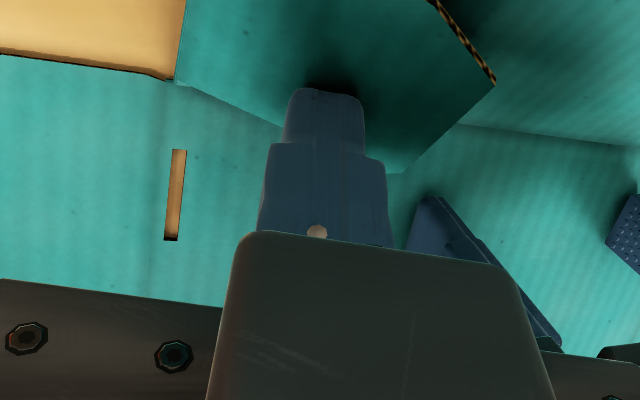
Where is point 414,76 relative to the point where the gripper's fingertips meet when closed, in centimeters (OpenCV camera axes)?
(2.5, -1.2, -2.0)

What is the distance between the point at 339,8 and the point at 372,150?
5.4cm

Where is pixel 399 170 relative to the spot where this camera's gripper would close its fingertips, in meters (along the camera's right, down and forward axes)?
(0.026, 0.010, 0.017)

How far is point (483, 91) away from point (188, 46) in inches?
3.21

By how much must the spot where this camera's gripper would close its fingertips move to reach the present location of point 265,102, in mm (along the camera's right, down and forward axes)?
(-16, -10, 5)

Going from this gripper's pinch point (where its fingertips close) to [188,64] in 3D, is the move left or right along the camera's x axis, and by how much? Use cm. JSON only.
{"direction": "left", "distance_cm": 3.8}

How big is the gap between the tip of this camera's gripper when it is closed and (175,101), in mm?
48

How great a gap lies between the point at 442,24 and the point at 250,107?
68 mm

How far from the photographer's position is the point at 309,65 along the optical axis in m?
0.143

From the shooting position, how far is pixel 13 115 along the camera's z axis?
157 mm

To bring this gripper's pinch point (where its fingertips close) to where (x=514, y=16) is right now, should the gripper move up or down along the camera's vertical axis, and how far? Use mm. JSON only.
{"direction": "up", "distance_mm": 31}

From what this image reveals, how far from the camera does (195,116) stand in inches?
6.80

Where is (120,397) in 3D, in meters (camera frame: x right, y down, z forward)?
(-0.023, 0.023, 0.062)

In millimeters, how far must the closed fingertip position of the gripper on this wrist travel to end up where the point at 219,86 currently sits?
34

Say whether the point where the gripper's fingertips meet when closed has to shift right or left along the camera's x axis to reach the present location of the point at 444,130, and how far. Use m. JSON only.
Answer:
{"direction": "right", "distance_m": 0.036}

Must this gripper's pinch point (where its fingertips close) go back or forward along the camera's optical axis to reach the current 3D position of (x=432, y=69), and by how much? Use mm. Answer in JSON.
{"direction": "back", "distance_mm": 24}

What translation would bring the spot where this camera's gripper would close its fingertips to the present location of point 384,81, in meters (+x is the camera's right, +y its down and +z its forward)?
(0.017, -0.011, -0.016)

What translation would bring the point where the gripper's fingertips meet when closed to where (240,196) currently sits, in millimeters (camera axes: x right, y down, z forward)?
(-28, 19, 31)

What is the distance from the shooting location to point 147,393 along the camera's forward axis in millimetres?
63

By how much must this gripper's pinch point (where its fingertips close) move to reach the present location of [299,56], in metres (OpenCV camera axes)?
(-0.005, -0.018, -0.015)
